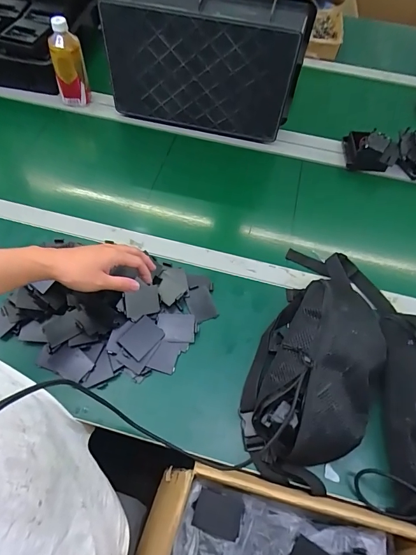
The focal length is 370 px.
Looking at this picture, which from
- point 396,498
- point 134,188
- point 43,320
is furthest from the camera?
point 134,188

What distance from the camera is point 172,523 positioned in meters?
0.46

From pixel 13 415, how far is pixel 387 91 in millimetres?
1200

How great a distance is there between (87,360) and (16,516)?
0.27 meters

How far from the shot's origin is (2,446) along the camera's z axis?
0.31m

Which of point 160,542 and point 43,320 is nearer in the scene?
point 160,542

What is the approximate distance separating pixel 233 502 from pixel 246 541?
0.05m

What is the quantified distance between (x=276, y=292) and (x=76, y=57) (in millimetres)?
678

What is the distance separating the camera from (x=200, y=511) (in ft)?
1.68

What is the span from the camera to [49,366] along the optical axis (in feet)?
1.88

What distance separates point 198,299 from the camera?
64.4cm

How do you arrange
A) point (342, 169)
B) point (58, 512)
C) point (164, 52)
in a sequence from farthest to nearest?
1. point (342, 169)
2. point (164, 52)
3. point (58, 512)

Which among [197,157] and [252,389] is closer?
[252,389]

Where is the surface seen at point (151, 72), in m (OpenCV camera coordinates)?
(-0.118, -0.429, 0.757)

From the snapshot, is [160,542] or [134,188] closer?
[160,542]

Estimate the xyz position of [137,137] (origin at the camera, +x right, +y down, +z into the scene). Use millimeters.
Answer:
(-176, -346, 902)

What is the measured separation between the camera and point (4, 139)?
104.1 cm

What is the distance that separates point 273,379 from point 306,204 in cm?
59.3

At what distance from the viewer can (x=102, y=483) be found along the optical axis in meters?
0.51

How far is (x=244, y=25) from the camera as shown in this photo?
0.64 m

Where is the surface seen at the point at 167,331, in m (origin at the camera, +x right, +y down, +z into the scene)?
(-0.065, 0.087, 0.605)

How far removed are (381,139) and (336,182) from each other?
13.7 centimetres

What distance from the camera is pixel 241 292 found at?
2.171 ft
